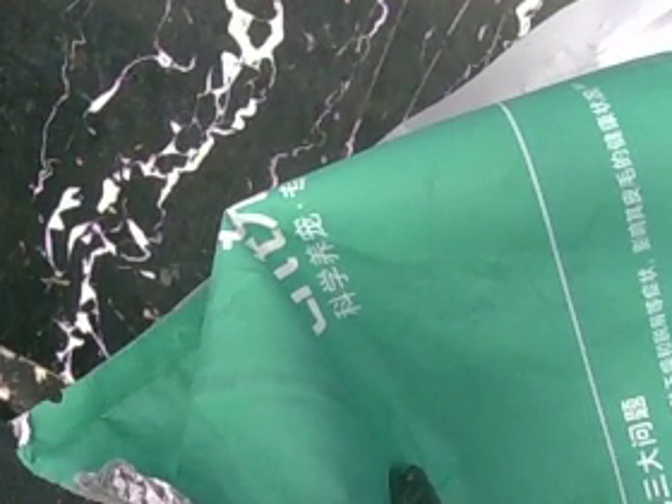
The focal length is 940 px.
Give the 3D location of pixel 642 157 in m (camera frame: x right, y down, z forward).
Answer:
(0.048, -0.015, 0.148)

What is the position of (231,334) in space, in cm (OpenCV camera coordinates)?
(-1.3, 1.1, 12.2)

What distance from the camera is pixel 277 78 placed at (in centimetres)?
36.6

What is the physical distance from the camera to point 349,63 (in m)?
0.36

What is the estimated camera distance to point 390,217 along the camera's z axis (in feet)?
0.46

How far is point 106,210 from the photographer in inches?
15.73

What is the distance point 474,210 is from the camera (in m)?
0.14

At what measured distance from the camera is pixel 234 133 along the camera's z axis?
1.233 feet

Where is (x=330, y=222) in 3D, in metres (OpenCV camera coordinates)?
(-0.001, -0.004, 0.137)

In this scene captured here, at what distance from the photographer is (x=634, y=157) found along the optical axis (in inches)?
5.81

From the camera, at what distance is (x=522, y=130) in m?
0.15

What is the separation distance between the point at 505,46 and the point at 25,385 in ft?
0.85

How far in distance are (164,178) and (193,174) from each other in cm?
1.3

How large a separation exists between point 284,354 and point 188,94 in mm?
273

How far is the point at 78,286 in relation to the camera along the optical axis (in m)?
0.41

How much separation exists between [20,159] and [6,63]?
3.8cm
